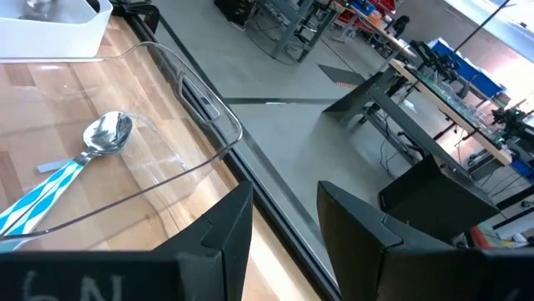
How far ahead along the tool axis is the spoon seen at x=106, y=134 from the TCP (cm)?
19.5
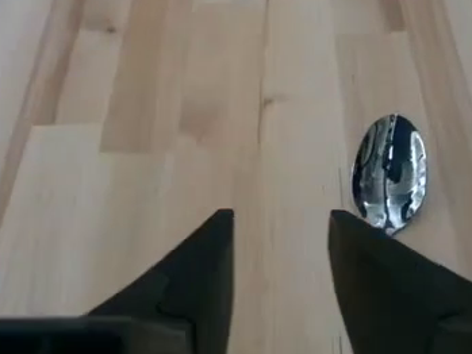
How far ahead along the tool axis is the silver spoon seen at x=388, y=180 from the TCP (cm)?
8.5
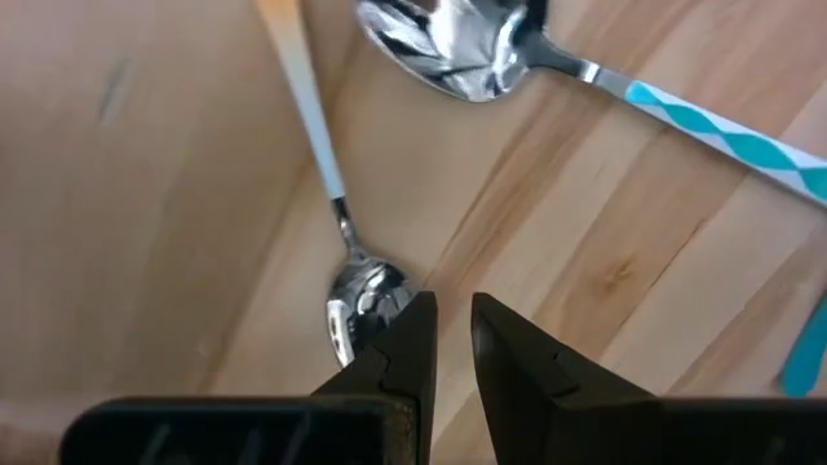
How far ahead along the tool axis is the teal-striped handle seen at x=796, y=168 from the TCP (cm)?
4.1
